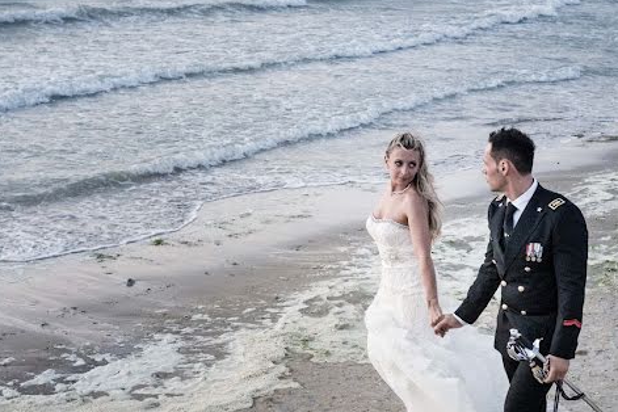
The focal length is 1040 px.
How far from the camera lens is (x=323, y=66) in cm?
2221

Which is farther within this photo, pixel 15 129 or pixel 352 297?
pixel 15 129

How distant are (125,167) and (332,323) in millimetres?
6164

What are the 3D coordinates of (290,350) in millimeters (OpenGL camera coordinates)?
(-138, -1091, -7820)

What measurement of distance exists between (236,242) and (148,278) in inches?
55.0

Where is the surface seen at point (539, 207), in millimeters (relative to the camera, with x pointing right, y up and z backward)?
(1103, -9, -4926)

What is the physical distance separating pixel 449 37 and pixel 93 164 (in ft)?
49.4

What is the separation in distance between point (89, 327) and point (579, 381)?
391 centimetres

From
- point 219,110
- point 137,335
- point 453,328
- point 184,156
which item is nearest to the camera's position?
point 453,328

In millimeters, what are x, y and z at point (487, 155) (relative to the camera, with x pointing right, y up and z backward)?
(876, 248, -5066)

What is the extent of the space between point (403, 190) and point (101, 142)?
10.1 m

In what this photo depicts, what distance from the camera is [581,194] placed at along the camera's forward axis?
11.9 metres

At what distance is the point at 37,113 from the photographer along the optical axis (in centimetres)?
1698

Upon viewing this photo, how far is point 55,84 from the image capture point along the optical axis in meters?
18.9

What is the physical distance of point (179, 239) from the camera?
35.5ft

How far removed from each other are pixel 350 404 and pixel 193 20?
2280 cm

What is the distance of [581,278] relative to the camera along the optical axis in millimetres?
4812

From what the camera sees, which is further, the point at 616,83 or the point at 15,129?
the point at 616,83

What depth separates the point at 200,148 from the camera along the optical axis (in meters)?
14.8

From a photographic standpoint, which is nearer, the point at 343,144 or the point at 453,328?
the point at 453,328

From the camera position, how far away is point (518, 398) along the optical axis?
16.8 feet

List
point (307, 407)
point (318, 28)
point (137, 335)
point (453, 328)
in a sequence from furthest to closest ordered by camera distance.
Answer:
1. point (318, 28)
2. point (137, 335)
3. point (307, 407)
4. point (453, 328)

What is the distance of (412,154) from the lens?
18.2 ft
